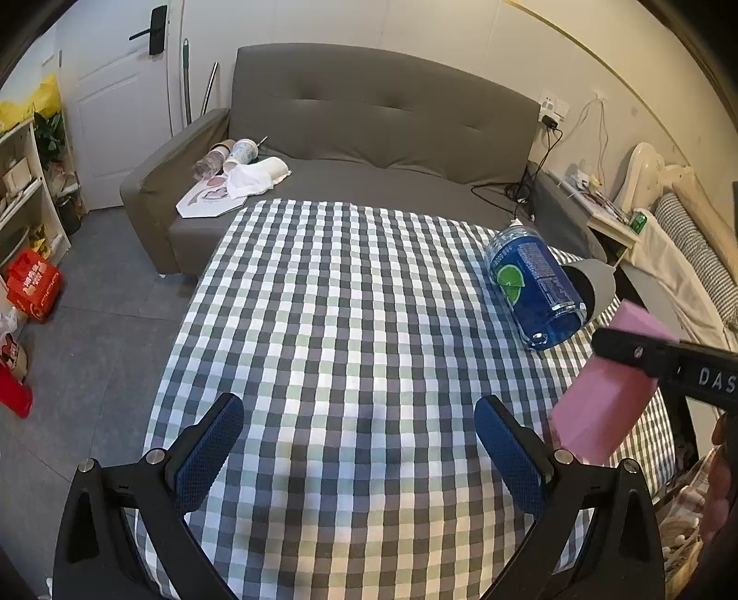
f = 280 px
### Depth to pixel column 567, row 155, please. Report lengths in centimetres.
Around 94 centimetres.

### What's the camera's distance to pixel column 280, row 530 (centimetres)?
Approximately 12 centimetres.

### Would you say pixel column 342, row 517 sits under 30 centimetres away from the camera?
Yes.

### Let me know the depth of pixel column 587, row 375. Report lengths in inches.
It's 5 inches away.

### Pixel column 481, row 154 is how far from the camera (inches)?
35 inches, roughly.

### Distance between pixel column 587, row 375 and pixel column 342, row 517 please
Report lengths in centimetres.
Roughly 18 centimetres.

